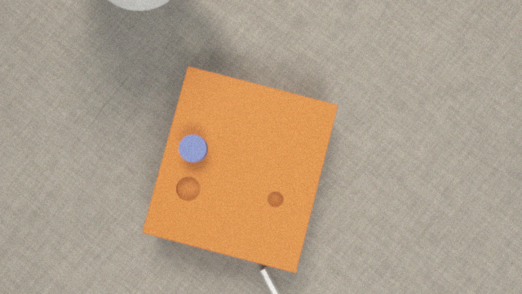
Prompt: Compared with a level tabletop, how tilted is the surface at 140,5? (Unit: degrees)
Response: approx. 90°

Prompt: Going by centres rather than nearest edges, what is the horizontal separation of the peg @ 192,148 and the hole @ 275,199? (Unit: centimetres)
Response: approx. 6 cm

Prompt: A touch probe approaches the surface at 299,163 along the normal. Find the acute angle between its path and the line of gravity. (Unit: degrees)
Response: approx. 0°

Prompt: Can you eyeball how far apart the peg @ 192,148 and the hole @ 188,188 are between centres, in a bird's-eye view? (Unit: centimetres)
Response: approx. 3 cm

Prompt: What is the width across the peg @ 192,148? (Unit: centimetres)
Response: approx. 2 cm

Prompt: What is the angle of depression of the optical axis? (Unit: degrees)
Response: approx. 87°

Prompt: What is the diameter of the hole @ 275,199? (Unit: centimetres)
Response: approx. 1 cm

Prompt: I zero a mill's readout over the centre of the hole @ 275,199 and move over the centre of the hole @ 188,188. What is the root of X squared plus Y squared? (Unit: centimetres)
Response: approx. 6 cm

